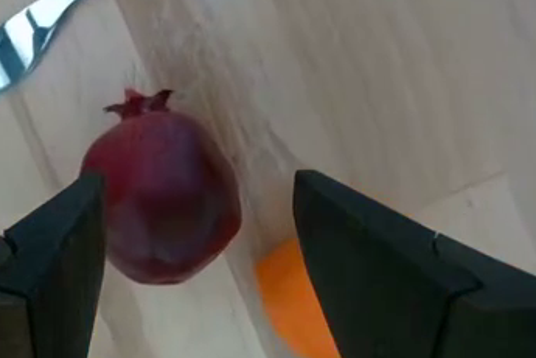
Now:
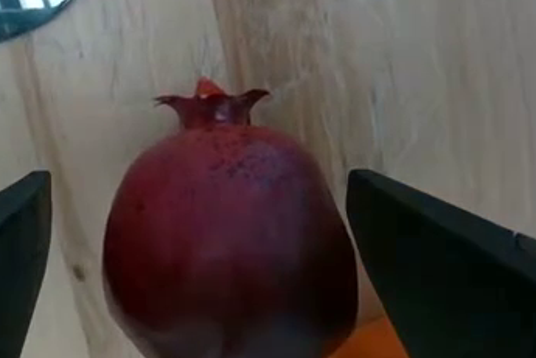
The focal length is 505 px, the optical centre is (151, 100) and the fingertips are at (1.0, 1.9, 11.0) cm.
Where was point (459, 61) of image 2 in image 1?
[301, 46]
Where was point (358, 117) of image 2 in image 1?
[246, 97]
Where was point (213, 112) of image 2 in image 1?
[140, 108]
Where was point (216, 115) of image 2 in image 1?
[142, 110]
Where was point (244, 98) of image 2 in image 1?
[159, 96]
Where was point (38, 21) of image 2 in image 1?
[22, 74]
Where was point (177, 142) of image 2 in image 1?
[117, 129]
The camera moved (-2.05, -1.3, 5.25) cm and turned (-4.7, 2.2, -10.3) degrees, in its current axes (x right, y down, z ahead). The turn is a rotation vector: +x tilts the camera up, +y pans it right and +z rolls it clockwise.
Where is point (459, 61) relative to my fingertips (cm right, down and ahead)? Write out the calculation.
In image 1: (301, 46)
Lens distortion: small
Corrected for the turn = (301, 46) rotated by (4.7, -2.2, 10.3) degrees = (292, 31)
Shift in x = 292 - 459 = -167 px
Pixels from centre = 292 - 151 = 141 px
Depth = (focal length * move right - pixels from centre * move ahead) / shift = (505 * (-2.05) - 141 * 5.25) / (-167) = (-1035.25 - 740.25) / (-167) = -1775.5 / (-167) = 10.6 cm
Right of the camera = (x - centre x) * depth / focal length = (459 - 151) * 10.6 / 505 = 6.5 cm
Down from the camera = (y - centre y) * depth / focal length = (61 - 100) * 10.6 / 505 = -0.8 cm
From the fingertips = (right, down, depth) - fingertips = (6.5, -0.8, 10.6) - (1.0, 1.9, 11.0) = (5.5, -2.7, -0.4) cm
Between the fingers? no
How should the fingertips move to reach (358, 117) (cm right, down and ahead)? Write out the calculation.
In image 1: (246, 97)
Lens distortion: small
Corrected for the turn = (246, 97) rotated by (4.7, -2.2, 10.3) degrees = (229, 71)
Shift in x = 229 - 358 = -129 px
Pixels from centre = 229 - 151 = 78 px
Depth = (focal length * move right - pixels from centre * move ahead) / shift = (505 * (-2.05) - 78 * 5.25) / (-129) = (-1035.25 - 409.5) / (-129) = -1444.75 / (-129) = 11.2 cm
Right of the camera = (x - centre x) * depth / focal length = (358 - 151) * 11.2 / 505 = 4.6 cm
Down from the camera = (y - centre y) * depth / focal length = (117 - 100) * 11.2 / 505 = 0.4 cm
From the fingertips = (right, down, depth) - fingertips = (4.6, 0.4, 11.2) - (1.0, 1.9, 11.0) = (3.6, -1.5, 0.2) cm
Between the fingers? maybe
